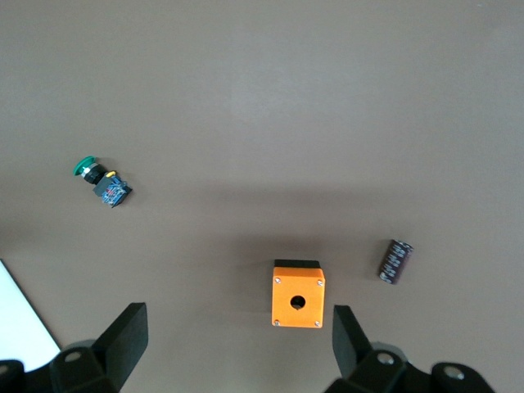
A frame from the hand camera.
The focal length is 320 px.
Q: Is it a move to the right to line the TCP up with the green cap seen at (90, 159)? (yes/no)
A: no
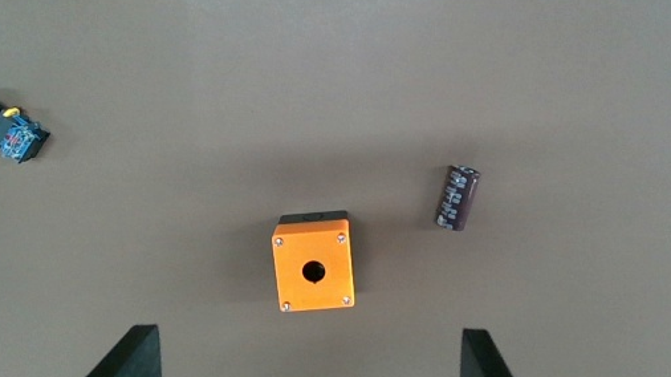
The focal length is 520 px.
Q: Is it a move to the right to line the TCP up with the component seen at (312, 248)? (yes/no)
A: no
